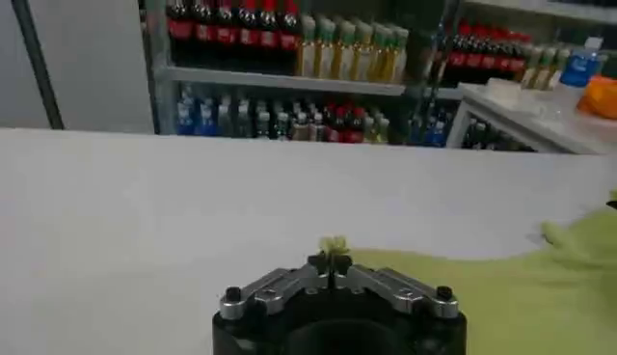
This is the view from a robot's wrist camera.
What is the distance between the camera and the spot at (14, 229)?
about 28.2 cm
Estimate how far from the lens the spot at (234, 196) is.
about 36.8 cm
Which is closer: the shirt @ (540, 288), the spot at (116, 281)?
the spot at (116, 281)
